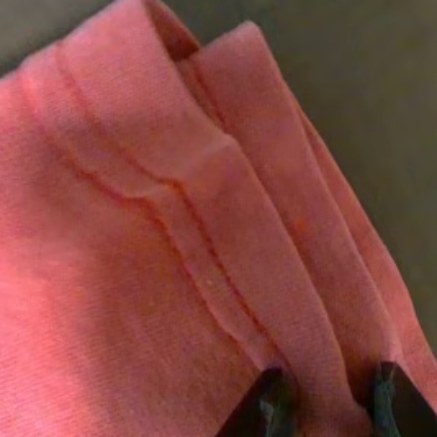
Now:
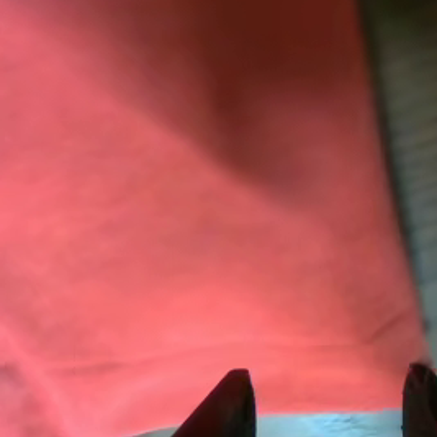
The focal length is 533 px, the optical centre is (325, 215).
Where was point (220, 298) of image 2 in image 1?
out of view
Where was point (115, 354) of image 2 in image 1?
out of view
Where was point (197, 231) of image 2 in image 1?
out of view
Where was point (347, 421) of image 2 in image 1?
out of view
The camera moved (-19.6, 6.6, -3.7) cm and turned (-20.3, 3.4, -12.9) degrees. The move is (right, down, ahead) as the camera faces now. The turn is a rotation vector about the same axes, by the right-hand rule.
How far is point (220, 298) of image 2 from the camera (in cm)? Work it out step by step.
Match in image 1: out of view, so can't triangulate
Depth ≈ 17.6 cm
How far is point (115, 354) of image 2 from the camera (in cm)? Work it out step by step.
Match in image 1: out of view, so can't triangulate
Depth ≈ 18.3 cm
